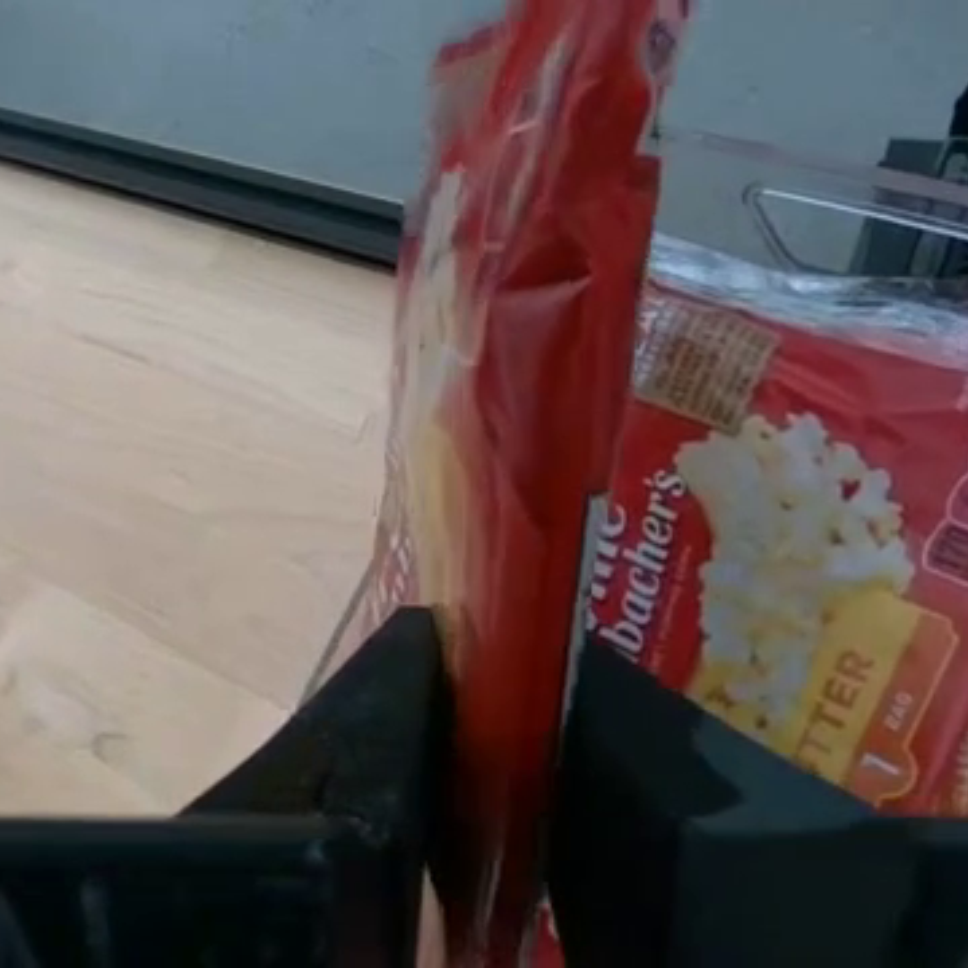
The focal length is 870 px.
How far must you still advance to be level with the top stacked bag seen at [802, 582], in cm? 3.5 cm more.
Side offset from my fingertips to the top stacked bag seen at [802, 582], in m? 0.060 m right to line up with the top stacked bag seen at [802, 582].
